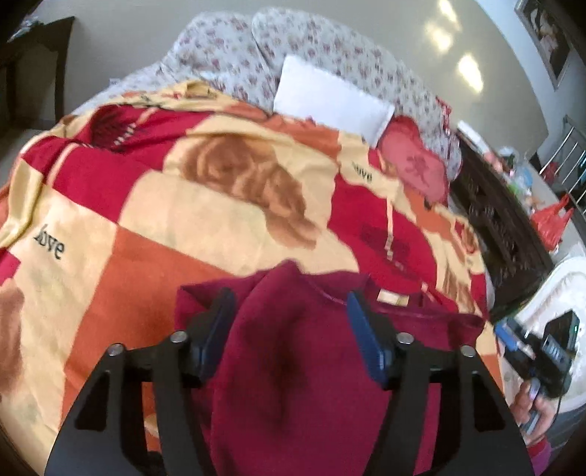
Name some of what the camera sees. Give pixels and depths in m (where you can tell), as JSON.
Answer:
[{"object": "floral quilt", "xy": [316, 44], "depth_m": 0.559}, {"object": "tan label", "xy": [394, 298], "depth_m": 0.234}, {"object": "white pillow", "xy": [331, 96], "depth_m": 0.600}, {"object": "patterned blanket", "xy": [145, 204], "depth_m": 0.179}, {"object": "pink-red cushion", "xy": [416, 163], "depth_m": 0.738}, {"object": "dark red small garment", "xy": [293, 353]}]

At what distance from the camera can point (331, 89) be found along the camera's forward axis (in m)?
0.597

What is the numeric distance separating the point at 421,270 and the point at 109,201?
19.21 inches

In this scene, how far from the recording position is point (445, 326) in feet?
0.746

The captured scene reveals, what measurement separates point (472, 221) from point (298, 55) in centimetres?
114.3

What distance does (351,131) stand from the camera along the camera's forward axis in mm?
647

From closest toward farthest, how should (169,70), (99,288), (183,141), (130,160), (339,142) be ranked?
(99,288) → (130,160) → (183,141) → (339,142) → (169,70)

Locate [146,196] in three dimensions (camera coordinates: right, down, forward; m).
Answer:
(-0.138, -0.039, 0.181)

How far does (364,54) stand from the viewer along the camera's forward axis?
590mm

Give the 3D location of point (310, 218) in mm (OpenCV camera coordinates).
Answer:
(26, -29, 332)

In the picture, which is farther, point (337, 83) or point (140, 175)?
point (337, 83)

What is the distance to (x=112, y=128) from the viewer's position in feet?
0.821

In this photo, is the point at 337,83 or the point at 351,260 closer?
the point at 351,260

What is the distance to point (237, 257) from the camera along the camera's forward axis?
203 mm

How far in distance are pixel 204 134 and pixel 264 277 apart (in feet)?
0.691

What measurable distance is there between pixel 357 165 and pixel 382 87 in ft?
1.628

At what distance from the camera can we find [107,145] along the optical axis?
23.0 cm

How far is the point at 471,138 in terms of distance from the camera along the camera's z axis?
973 millimetres
